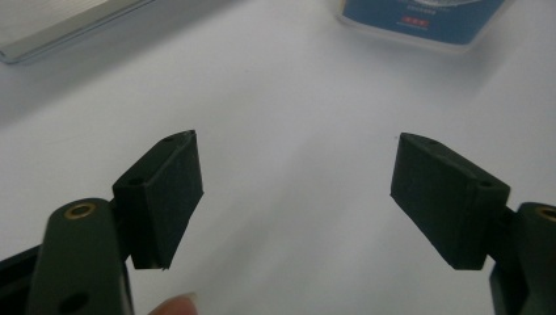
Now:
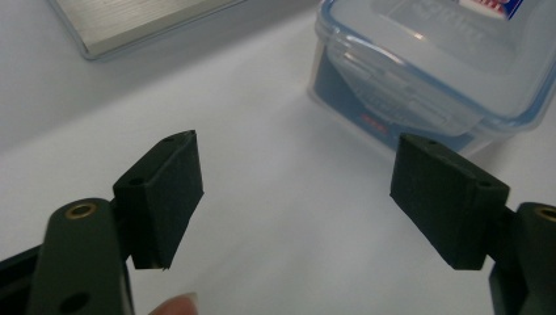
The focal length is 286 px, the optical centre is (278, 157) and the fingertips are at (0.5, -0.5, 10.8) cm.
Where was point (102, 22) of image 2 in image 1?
[19, 20]
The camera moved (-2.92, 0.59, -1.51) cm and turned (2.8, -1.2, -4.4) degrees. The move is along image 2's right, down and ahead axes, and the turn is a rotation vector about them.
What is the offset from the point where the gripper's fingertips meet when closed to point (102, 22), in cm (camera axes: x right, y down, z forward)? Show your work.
Match in image 1: (19, 20)
Lens distortion: small
Without the rotation = (19, 20) rotated by (-2.8, 1.2, 4.4) degrees = (46, 21)
Disparity in x = 46 - 102 = -56 px
Pixels from centre = 46 - 278 = -232 px
Depth = (focal length × move right - pixels from centre × move ahead) / disparity = (286 × (-2.92) - (-232) × (-1.51)) / (-56) = (-835.12 - 350.32) / (-56) = -1185.44 / (-56) = 21.2 cm
Right of the camera ≈ -13.2 cm
Down from the camera ≈ -10.1 cm
From the fingertips = (right, down, depth) - fingertips = (-13.2, -10.1, 21.2) - (0.5, -0.5, 10.8) = (-13.7, -9.6, 10.4) cm
If I closed now, would that point be between the fingertips? no
